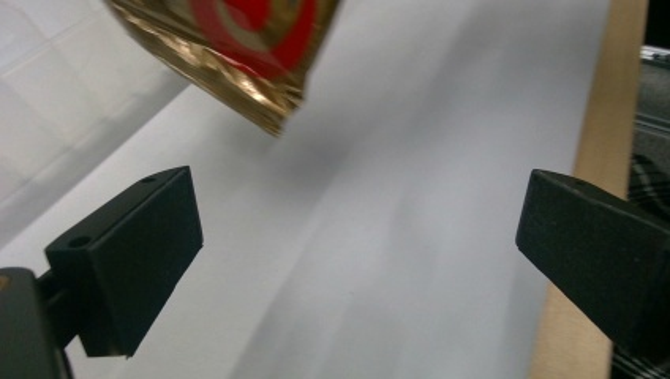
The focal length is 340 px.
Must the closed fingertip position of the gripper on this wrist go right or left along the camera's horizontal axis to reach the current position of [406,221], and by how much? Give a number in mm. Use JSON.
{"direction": "right", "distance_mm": 23}

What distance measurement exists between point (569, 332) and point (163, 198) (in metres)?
0.148

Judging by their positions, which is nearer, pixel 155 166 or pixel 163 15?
pixel 163 15

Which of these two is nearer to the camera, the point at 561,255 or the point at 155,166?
the point at 561,255

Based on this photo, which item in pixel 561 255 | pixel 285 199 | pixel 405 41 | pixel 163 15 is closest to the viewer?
pixel 561 255

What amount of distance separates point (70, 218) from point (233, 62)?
112 millimetres

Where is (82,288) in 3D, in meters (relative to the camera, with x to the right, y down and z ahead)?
(-0.043, 0.017, 0.058)

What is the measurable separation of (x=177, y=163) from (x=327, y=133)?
82 mm

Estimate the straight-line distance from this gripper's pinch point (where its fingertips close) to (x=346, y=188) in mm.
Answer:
59

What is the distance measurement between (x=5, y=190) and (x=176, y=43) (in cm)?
12.0

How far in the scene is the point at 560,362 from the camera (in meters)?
0.124

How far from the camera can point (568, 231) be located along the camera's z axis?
80 mm

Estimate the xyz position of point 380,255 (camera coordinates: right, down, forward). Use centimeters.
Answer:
(1.9, 2.8, 14.9)

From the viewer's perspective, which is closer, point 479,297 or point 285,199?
point 479,297

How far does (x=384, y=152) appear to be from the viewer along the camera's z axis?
0.184m

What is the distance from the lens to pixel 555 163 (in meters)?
0.178

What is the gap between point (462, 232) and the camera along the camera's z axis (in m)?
0.156

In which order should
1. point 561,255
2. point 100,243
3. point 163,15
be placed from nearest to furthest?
1. point 100,243
2. point 561,255
3. point 163,15

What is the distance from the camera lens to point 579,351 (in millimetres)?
126

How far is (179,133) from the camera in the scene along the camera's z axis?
0.636ft

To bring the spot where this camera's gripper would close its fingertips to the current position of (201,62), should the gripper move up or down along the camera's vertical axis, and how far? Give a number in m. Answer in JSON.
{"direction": "up", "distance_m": 0.051}

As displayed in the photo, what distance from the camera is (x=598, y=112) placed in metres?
0.199

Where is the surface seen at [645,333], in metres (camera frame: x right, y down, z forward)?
(0.059, 0.027, 0.065)

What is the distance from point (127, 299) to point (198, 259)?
88 millimetres

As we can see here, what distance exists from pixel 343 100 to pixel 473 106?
0.254 feet

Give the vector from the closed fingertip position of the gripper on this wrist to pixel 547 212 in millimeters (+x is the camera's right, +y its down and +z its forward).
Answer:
(43, 4, -26)

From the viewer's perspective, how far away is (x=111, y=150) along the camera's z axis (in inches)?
7.34
